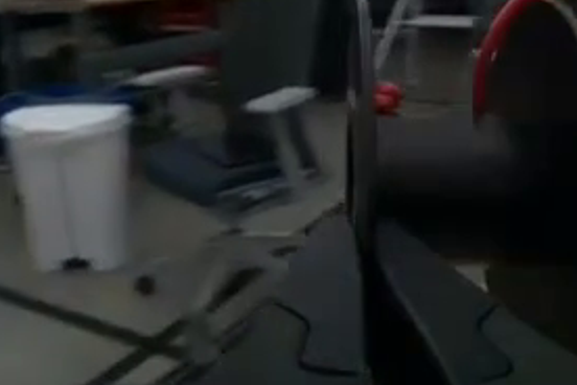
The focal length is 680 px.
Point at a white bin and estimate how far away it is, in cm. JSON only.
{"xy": [65, 137], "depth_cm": 241.1}
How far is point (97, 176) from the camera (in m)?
2.483
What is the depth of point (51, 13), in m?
3.594
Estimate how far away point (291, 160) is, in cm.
212.7
